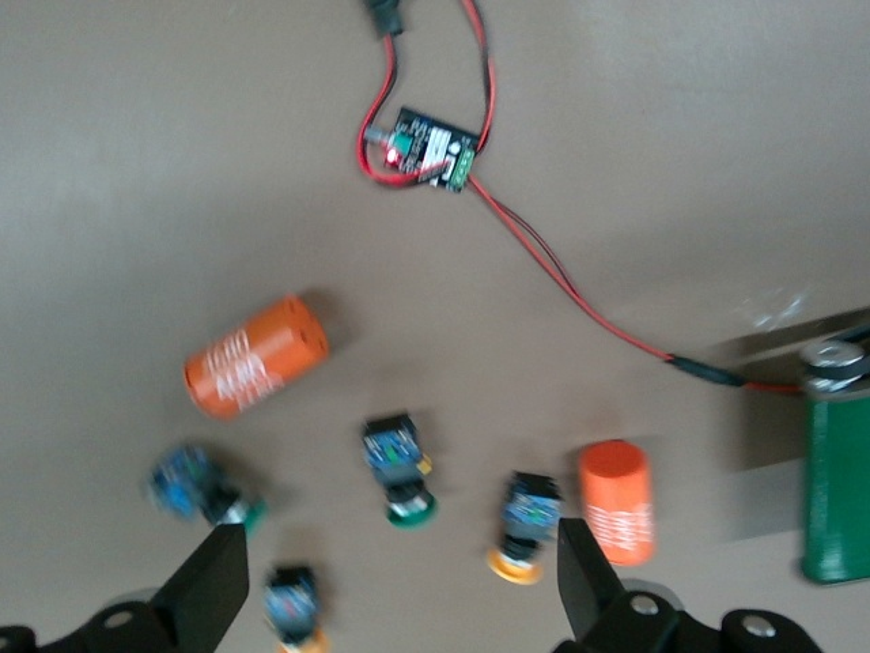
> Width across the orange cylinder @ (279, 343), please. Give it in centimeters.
4.3 cm
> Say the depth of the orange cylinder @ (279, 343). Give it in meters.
0.314 m
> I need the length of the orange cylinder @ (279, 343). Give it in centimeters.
9.0 cm
